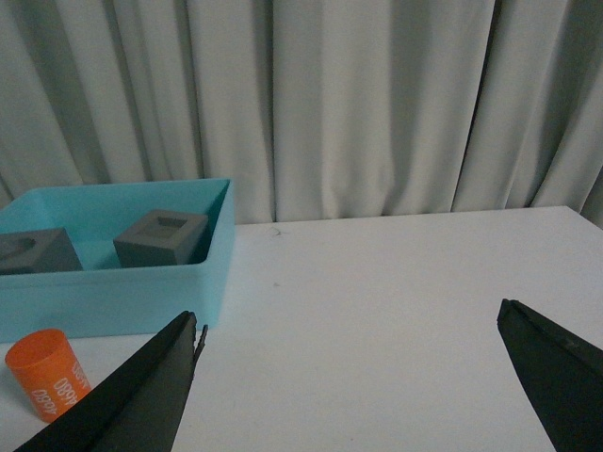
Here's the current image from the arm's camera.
> Between the point at (558, 97) and the orange cylinder seen at (46, 372), which is nearer the lens?
the orange cylinder seen at (46, 372)
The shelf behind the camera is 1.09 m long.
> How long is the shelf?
1.09 m
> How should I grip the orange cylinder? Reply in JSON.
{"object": "orange cylinder", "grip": "around the sides", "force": "gentle", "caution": "avoid tipping it over"}
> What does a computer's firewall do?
Filters network traffic
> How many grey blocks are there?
Two
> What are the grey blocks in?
A teal open-topped bin
> In this image, is the point at (24, 384) over 27 inches away from the camera? Answer yes or no.
no
